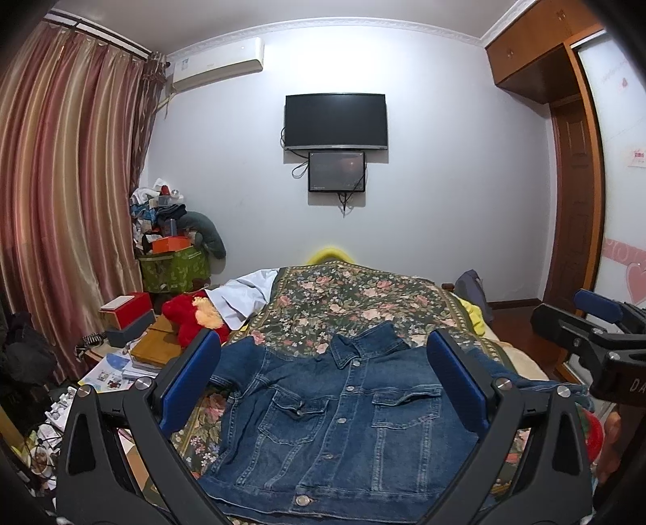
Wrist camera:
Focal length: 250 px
The camera depth at point (183, 319) is 0.69 metres.
Checking point (293, 284) against point (162, 158), the farther from the camera turns out to be point (162, 158).
From the viewpoint of this photo, point (387, 123) is 1.60 metres away.
A straight line from point (293, 284) to point (387, 123) would be 1.40 metres long.
